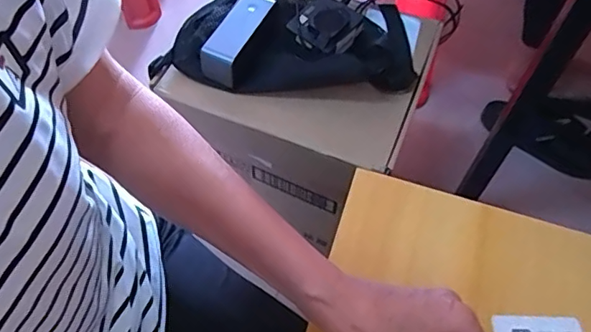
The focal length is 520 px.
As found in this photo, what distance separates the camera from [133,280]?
0.404 metres

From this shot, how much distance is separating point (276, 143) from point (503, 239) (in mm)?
300

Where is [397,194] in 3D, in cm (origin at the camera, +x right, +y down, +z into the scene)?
(8.2, 2.3, 43.2)

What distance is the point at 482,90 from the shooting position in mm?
1173

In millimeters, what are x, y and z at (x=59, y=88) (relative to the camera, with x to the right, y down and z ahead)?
(-133, -44, 281)

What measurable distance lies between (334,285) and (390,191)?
13.4cm

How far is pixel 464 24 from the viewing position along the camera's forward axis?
1183 millimetres

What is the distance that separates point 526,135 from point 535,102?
0.227ft

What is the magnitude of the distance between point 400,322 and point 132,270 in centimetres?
20.9

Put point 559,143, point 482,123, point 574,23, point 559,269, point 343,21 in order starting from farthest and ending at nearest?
point 482,123
point 559,143
point 574,23
point 343,21
point 559,269

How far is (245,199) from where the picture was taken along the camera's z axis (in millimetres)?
346

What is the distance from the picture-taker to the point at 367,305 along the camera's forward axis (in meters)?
0.316

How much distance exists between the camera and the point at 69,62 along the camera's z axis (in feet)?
0.946

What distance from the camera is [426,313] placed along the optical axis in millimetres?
317

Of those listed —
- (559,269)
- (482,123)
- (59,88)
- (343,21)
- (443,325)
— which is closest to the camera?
(59,88)

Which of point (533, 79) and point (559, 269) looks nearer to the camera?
point (559, 269)

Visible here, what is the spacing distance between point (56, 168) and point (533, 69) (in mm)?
1021

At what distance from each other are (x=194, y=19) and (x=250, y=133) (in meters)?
0.180

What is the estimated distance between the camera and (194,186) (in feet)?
1.115

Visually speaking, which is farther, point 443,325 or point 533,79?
point 533,79

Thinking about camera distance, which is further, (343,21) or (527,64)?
(527,64)

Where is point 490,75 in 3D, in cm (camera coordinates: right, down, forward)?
(41.6, -19.7, 115.3)

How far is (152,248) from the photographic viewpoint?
45.5 centimetres
